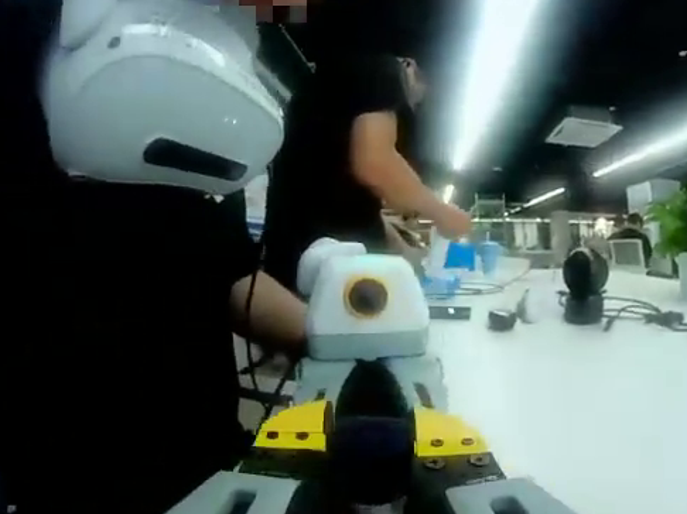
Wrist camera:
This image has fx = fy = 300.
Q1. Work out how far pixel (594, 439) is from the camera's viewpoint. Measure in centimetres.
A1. Approximately 12.8 centimetres

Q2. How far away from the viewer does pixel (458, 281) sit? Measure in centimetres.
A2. Approximately 79.5 centimetres

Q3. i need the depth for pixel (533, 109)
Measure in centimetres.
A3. Approximately 264.0 centimetres

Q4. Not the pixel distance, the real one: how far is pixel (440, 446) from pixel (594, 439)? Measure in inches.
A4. Approximately 7.1 inches

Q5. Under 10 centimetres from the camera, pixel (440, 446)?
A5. Yes

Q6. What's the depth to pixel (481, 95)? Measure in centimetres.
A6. Approximately 253.0 centimetres

